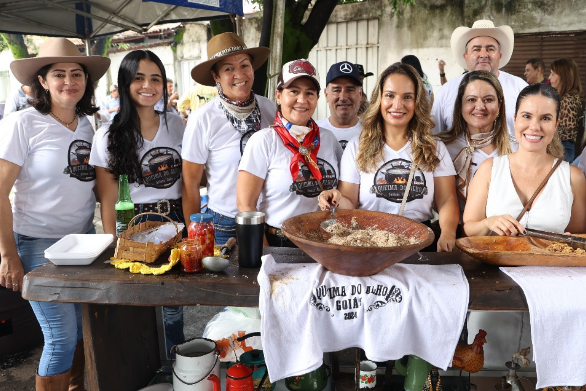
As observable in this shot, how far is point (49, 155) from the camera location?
2.81 meters

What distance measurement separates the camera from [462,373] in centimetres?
270

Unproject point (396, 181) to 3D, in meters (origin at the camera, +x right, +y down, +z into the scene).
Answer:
(0.59, -0.08, 2.65)

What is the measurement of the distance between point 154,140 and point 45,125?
2.10ft

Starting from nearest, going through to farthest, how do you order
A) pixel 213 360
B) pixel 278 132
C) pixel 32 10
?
pixel 213 360
pixel 278 132
pixel 32 10

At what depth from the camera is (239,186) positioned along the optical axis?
107 inches

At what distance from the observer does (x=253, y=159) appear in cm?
273

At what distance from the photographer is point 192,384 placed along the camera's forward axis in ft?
7.48

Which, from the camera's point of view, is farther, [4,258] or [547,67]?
[547,67]

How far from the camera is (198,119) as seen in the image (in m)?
3.04

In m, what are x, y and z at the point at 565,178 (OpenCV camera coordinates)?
(1.41, -0.09, 2.41)

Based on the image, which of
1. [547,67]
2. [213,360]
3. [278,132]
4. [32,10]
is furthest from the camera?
[547,67]

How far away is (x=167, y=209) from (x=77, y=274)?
1031mm

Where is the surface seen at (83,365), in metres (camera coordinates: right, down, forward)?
(-1.35, 1.09, 2.98)

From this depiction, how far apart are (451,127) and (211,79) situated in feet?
5.72

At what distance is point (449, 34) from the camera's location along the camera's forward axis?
8.58m

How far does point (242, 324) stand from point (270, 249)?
715 mm

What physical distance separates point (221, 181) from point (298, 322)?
4.88 feet

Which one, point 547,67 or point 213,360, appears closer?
point 213,360

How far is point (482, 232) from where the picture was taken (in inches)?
95.0

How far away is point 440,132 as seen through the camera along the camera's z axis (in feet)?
10.8

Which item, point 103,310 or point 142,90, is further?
point 142,90

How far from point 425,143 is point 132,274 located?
1726mm
